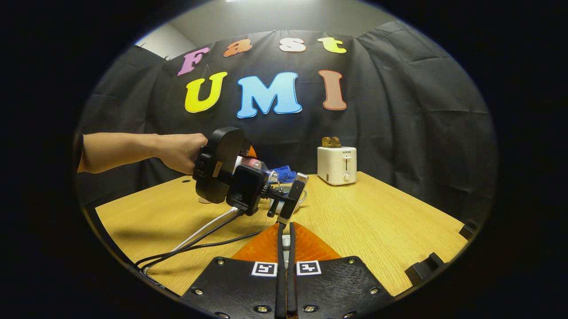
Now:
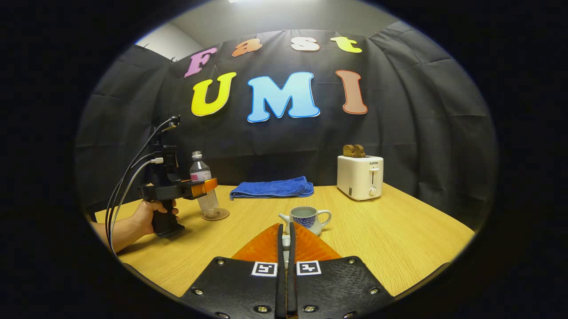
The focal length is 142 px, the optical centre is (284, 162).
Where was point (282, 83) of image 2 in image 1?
[269, 82]
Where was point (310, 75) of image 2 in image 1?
[295, 75]
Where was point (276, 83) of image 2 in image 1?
[263, 82]
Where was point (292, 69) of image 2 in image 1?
[279, 69]
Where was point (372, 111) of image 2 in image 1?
[351, 107]
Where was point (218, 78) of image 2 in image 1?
[210, 77]
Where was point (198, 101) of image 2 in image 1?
[191, 99]
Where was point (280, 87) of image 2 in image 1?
[267, 86]
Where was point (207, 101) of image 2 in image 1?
[199, 98]
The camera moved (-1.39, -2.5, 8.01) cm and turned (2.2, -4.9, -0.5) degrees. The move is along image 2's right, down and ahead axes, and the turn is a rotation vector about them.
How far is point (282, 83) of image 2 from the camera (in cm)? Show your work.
Match in image 1: (269, 82)
Lens distortion: too large to triangulate
Depth by eye ≈ 62.9 cm
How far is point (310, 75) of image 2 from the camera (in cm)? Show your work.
Match in image 1: (295, 75)
Lens distortion: too large to triangulate
Depth by eye ≈ 61.2 cm
